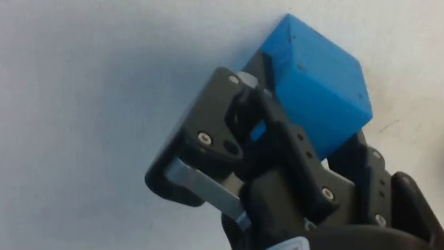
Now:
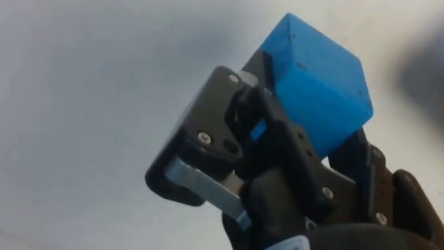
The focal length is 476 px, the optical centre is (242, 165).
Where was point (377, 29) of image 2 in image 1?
[437, 111]
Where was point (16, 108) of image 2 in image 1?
[1, 183]
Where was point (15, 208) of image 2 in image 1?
out of view
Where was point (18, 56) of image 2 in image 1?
[2, 130]
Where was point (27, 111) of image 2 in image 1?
[14, 186]
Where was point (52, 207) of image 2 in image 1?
out of view
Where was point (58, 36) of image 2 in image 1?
[49, 111]
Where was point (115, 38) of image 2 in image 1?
[118, 114]
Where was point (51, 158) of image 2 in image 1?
[43, 232]
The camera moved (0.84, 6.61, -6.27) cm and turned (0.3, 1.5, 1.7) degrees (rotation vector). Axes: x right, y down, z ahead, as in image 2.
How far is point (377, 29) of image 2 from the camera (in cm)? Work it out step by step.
Same point in image 1: (437, 111)
Lens distortion: small
With the camera's turn undone = (437, 111) rotated by (-0.3, -1.5, -1.7) degrees = (421, 109)
Parallax in y = 109 - 29 = 80 px
Pixels from centre = 109 - 165 = -56 px
Depth = (focal length × move down - pixels from centre × move ahead) / parallax = (476 × 6.61 - (-56) × (-6.27)) / 80 = (3146.36 - 351.12) / 80 = 2795.24 / 80 = 34.9 cm
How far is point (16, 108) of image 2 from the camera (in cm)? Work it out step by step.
Same point in image 1: (1, 183)
Lens distortion: small
With the camera's turn undone = (1, 183) rotated by (-0.3, -1.5, -1.7) degrees = (-14, 193)
Parallax in y = 193 - 108 = 85 px
Pixels from centre = 193 - 165 = 28 px
Depth = (focal length × move down - pixels from centre × move ahead) / parallax = (476 × 6.61 - 28 × (-6.27)) / 85 = (3146.36 - (-175.56)) / 85 = 3321.92 / 85 = 39.1 cm
